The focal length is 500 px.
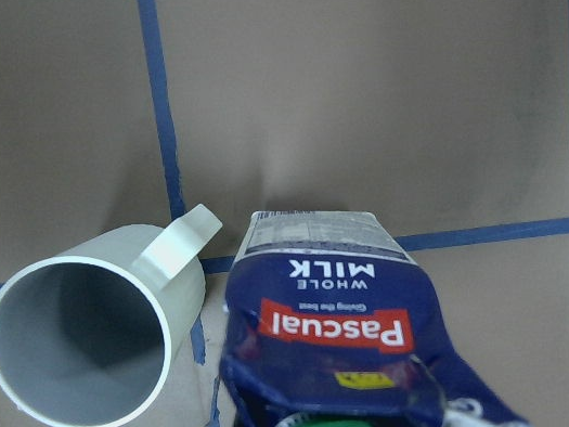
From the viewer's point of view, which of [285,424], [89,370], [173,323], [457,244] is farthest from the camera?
[457,244]

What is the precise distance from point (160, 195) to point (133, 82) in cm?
6.7

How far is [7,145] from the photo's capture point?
0.998 ft

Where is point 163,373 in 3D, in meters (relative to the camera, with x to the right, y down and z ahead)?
(-0.055, 0.072, 0.226)

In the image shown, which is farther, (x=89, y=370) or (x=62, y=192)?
(x=62, y=192)

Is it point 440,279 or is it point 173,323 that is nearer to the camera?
point 173,323

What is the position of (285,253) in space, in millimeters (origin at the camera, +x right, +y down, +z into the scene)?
(0, 14, 183)

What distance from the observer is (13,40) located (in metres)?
0.29

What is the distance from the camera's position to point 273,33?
11.34 inches

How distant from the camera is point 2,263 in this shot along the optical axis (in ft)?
1.04

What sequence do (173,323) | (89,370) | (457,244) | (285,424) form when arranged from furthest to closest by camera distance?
1. (457,244)
2. (89,370)
3. (173,323)
4. (285,424)

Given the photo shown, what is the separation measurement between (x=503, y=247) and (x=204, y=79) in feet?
0.68

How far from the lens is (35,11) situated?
29.1 cm

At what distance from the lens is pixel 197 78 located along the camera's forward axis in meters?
0.29

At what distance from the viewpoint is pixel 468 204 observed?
300mm

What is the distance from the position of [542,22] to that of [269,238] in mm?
208

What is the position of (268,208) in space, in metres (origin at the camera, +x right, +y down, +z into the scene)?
(-0.010, -0.003, 0.305)

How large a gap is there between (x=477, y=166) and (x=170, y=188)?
0.605 feet

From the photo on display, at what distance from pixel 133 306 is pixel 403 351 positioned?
0.22 meters

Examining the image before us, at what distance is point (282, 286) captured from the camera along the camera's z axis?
162 millimetres

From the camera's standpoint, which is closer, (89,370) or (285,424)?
(285,424)

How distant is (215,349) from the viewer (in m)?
0.32

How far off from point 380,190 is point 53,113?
0.652ft
